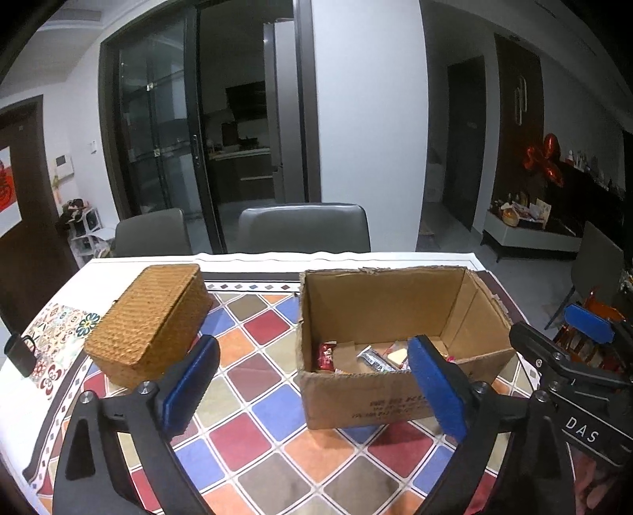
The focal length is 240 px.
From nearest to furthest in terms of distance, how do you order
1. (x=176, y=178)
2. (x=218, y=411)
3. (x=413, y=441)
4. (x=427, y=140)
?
1. (x=413, y=441)
2. (x=218, y=411)
3. (x=427, y=140)
4. (x=176, y=178)

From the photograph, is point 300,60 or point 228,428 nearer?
point 228,428

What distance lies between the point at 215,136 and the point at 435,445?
395.6 centimetres

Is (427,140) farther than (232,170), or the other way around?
(232,170)

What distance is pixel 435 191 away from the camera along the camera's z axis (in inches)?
121.22

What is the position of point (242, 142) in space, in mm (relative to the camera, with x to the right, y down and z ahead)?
(-1054, -1866, 3145)

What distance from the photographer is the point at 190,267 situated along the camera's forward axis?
0.44m

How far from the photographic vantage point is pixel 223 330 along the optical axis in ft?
1.38

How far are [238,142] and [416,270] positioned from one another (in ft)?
11.90

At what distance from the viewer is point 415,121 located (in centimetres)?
102.9

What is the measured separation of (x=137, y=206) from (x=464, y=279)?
2079 millimetres

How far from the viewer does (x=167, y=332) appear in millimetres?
322

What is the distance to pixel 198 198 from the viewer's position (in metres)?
1.48

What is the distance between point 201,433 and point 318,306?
0.25 m

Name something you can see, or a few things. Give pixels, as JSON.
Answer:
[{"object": "bench", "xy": [527, 232]}]

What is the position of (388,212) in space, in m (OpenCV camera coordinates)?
(0.434, -0.326, 1.339)

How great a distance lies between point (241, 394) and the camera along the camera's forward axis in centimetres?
31.2

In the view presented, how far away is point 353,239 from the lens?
2.144ft
